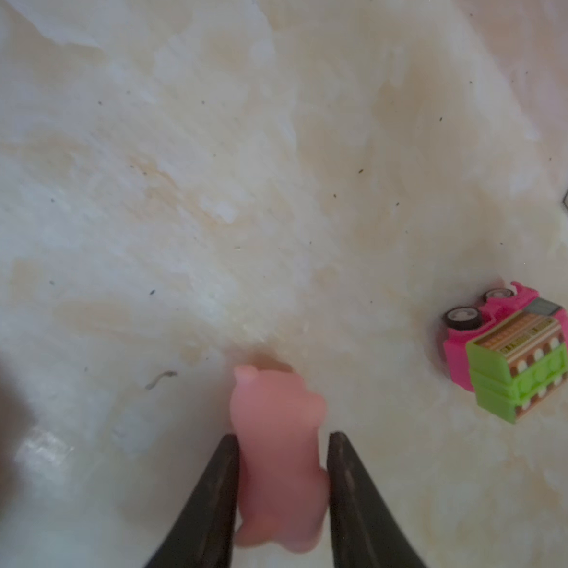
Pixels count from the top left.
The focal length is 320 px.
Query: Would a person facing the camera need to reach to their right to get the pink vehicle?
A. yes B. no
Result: B. no
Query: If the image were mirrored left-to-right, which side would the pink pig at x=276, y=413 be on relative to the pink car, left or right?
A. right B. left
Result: A. right
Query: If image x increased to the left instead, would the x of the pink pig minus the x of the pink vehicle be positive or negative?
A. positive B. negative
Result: A. positive
